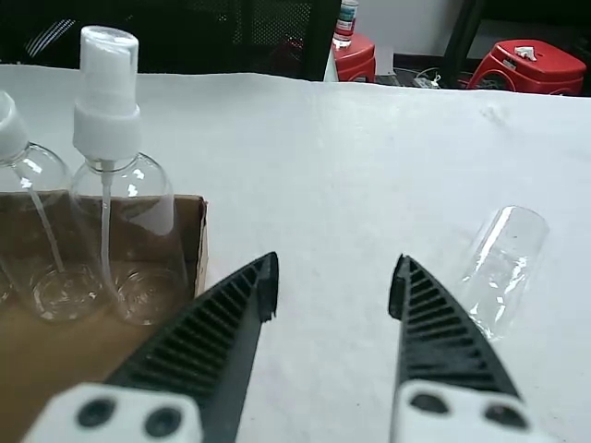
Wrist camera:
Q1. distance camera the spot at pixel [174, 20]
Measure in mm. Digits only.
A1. 479

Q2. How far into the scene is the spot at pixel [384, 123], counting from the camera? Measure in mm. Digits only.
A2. 395

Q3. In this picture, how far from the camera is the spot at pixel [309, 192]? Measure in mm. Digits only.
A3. 320

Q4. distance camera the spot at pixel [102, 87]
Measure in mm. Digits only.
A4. 134

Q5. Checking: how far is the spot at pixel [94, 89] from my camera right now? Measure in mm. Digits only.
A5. 135

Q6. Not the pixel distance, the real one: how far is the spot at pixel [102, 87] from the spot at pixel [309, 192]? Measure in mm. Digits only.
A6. 200

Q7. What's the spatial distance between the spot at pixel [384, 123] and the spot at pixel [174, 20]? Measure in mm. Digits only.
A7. 276

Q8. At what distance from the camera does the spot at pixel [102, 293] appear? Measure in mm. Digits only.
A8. 225

